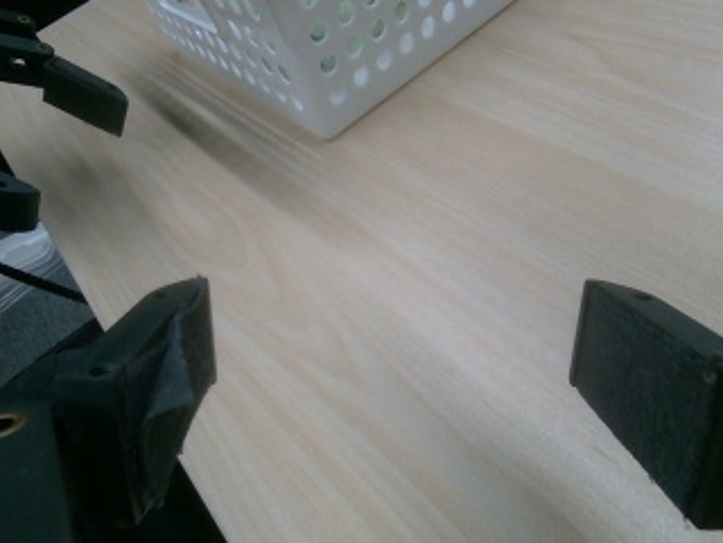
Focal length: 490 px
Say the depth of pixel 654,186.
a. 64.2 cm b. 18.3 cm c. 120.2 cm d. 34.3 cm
b.
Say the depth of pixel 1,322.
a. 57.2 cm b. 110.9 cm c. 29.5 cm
b.
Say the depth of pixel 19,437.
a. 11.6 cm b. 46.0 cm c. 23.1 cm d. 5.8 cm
d.
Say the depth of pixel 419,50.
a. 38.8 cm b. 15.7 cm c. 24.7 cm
c.
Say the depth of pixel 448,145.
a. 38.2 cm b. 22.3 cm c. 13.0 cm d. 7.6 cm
b.
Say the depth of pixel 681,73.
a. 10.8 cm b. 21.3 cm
b.
